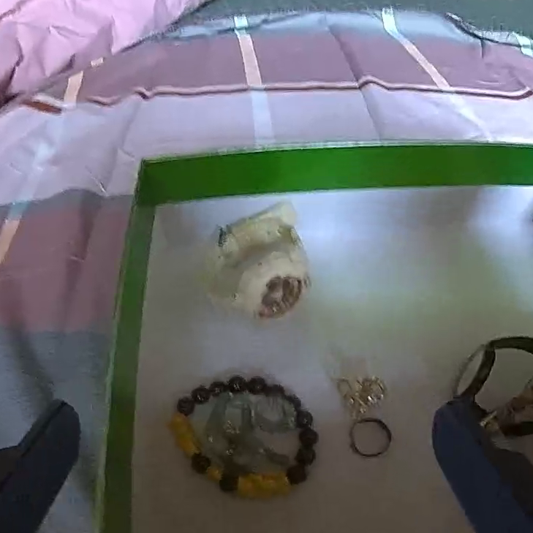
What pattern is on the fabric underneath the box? Plaid with stripes
How broad is the item at x=259, y=270, in m? Leave out the unit. 0.056
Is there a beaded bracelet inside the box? Yes, there is one.
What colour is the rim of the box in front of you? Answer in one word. Green
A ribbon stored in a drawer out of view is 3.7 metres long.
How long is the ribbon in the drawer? The ribbon in the drawer is 3.7 metres long.
